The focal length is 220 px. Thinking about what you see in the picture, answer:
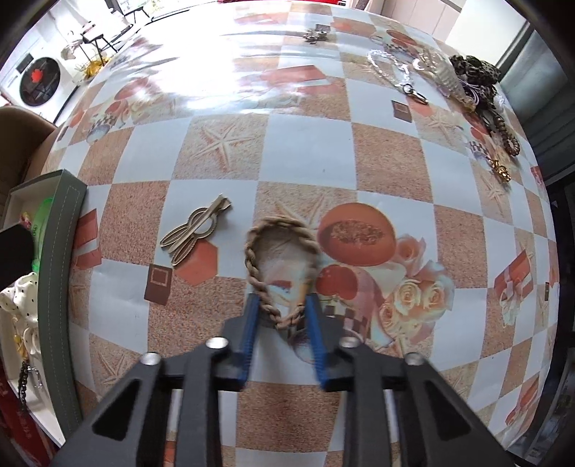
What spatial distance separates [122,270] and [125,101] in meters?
0.198

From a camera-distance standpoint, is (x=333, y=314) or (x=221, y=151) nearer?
(x=333, y=314)

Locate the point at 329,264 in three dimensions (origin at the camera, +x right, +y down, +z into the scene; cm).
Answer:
(2.5, 1.8, 13.2)

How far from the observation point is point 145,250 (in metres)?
0.132

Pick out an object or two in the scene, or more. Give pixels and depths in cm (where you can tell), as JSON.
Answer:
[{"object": "clasp", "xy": [391, 71], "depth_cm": 18.5}, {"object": "braided rope bracelet", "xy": [280, 266]}, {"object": "dark chain", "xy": [24, 377]}, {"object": "checkered tablecloth", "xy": [222, 143], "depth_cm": 15.3}]

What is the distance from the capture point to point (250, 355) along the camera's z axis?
7.4 centimetres

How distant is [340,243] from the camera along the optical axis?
0.445ft

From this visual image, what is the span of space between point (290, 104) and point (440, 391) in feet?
0.665

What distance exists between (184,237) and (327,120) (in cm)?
13.8

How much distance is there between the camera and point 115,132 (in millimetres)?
160

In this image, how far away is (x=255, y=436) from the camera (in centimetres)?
10.1

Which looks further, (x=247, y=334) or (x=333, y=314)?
(x=333, y=314)

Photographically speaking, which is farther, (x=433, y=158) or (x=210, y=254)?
(x=433, y=158)

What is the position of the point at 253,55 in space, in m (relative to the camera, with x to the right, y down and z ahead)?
(-0.035, -0.196, 0.184)

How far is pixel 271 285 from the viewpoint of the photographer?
0.421 ft

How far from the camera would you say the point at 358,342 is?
0.075m

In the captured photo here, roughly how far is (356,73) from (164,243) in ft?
0.778

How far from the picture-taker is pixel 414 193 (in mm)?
146
